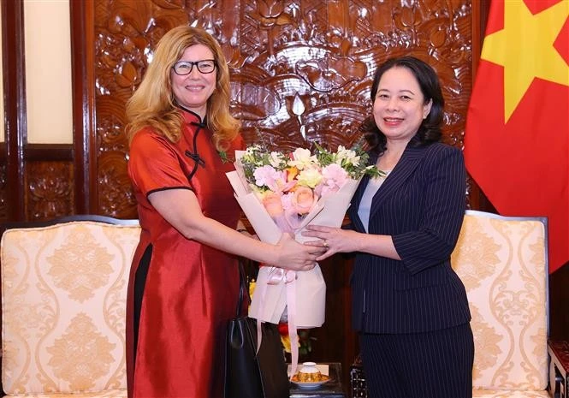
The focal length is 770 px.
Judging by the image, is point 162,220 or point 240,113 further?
point 240,113

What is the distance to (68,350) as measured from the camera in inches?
108

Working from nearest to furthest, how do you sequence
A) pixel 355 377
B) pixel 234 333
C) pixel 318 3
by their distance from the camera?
pixel 234 333
pixel 355 377
pixel 318 3

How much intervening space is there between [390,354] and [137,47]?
2.05m

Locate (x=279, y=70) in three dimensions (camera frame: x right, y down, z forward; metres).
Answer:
(-0.02, -0.60, 3.57)

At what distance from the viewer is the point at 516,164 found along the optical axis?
330 cm

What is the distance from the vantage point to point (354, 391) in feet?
8.57

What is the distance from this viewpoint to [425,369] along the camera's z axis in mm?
2117

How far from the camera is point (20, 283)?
2.73 m

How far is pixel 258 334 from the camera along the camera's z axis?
2.13 m

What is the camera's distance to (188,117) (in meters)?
2.26

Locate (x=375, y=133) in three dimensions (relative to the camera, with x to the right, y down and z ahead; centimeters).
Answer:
(27, -20, 233)

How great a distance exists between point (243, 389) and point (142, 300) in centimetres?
37

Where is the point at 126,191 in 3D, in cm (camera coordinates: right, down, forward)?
(-74, -4, 362)

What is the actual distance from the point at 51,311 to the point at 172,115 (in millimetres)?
980

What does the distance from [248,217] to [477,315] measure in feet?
3.64

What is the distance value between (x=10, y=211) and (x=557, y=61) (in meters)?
2.55

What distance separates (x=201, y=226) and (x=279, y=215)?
21 centimetres

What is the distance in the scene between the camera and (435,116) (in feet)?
7.29

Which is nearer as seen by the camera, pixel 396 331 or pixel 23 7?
pixel 396 331

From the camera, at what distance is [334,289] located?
142 inches

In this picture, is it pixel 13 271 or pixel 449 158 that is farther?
pixel 13 271

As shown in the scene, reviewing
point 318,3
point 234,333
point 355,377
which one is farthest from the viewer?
point 318,3
